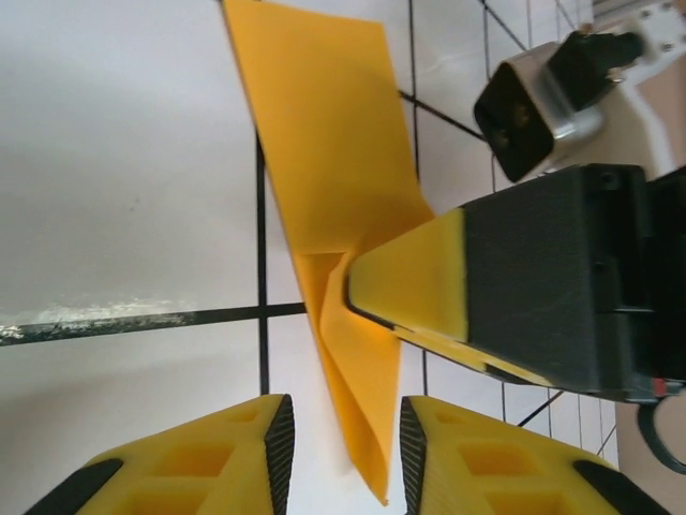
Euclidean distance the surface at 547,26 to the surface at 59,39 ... 456 mm
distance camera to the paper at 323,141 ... 165 mm
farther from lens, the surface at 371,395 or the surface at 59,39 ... The surface at 371,395
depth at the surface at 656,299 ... 112 mm
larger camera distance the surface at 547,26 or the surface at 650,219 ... The surface at 547,26
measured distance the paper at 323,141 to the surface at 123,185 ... 79 mm
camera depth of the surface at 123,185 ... 108 mm
